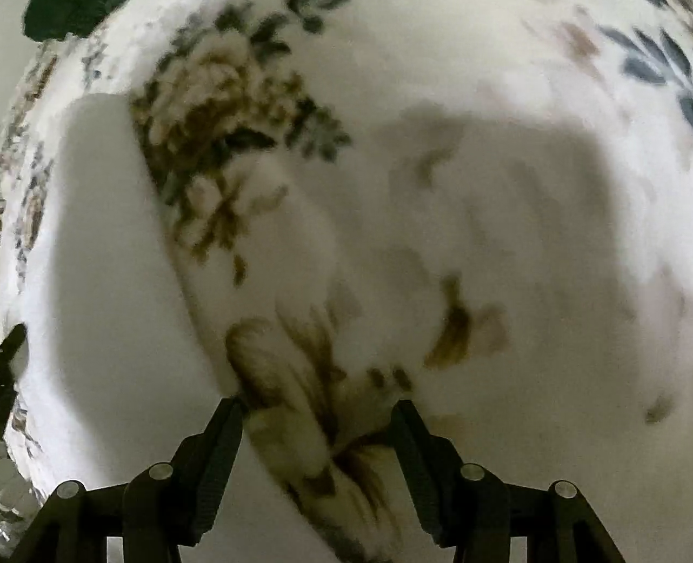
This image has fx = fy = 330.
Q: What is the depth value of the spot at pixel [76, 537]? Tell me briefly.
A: The spot at pixel [76, 537] sits 37 millimetres from the camera.
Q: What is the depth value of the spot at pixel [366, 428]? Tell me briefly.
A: The spot at pixel [366, 428] sits 105 millimetres from the camera.
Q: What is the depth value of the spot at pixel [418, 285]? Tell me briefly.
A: The spot at pixel [418, 285] sits 104 millimetres from the camera.
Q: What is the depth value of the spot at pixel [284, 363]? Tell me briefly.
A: The spot at pixel [284, 363] sits 117 millimetres from the camera.
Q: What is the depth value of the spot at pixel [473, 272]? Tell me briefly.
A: The spot at pixel [473, 272] sits 98 millimetres from the camera.
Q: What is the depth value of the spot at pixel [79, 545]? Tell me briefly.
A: The spot at pixel [79, 545] sits 35 millimetres from the camera.
